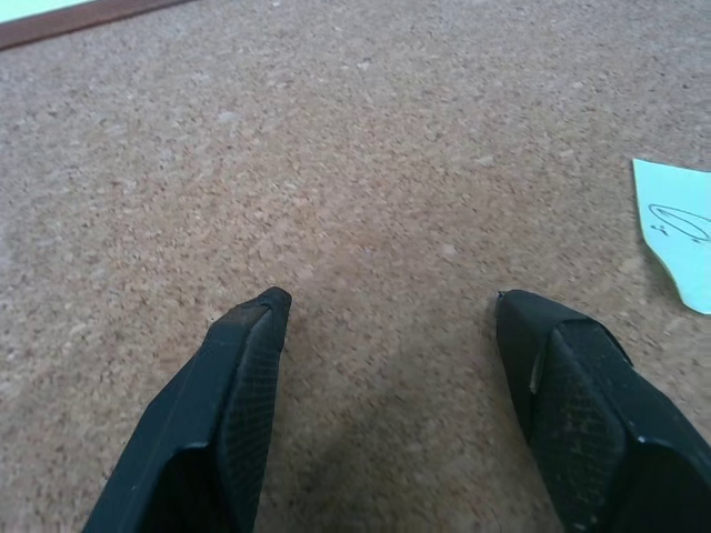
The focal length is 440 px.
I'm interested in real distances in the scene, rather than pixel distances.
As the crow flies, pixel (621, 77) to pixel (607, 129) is 0.030 m.
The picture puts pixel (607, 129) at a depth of 0.135 m.
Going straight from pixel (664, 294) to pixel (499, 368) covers 0.047 m.
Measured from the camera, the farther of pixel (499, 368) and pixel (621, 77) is pixel (621, 77).
